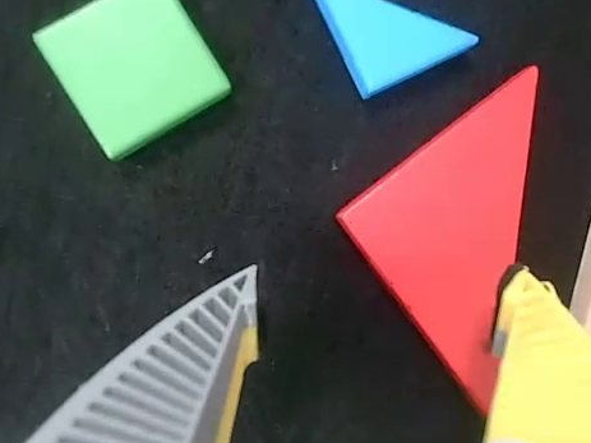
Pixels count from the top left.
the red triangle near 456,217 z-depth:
15.1 cm
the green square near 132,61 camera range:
14.1 cm
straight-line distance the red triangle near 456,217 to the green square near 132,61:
9.1 cm
